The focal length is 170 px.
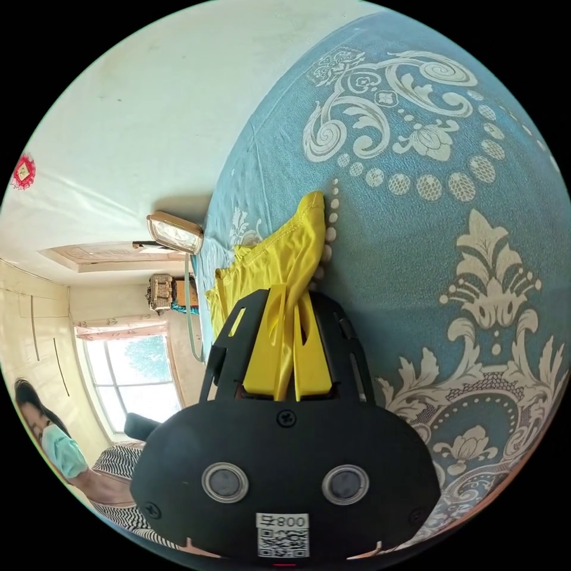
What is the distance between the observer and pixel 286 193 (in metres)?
0.232

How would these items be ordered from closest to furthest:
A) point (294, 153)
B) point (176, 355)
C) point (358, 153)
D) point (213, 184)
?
point (358, 153) → point (294, 153) → point (213, 184) → point (176, 355)

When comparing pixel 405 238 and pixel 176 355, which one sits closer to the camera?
pixel 405 238

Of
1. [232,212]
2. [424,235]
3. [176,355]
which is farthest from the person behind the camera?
[176,355]

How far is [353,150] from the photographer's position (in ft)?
0.422

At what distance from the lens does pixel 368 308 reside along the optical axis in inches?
5.37

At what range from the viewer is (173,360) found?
2.862m

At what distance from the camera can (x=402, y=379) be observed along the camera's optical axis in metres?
0.107

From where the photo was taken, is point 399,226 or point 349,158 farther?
point 349,158

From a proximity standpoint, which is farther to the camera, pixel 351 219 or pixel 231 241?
pixel 231 241

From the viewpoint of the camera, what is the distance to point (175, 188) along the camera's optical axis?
0.613 meters

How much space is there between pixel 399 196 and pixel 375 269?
0.065 metres

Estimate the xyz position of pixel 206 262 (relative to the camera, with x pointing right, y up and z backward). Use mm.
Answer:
(-448, 154, -851)

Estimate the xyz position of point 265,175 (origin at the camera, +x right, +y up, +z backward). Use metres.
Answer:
(-0.043, 0.224, -0.279)

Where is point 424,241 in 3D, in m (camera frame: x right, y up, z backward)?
(0.099, 0.036, -0.094)

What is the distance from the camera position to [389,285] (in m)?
0.120

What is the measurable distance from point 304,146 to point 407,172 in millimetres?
164

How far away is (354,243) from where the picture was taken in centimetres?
14.6

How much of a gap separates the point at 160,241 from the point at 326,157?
1340 millimetres

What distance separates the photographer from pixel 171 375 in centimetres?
292.7

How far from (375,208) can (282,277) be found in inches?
5.16

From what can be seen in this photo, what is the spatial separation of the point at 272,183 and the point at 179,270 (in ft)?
8.428

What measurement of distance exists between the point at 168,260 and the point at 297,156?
251.4cm
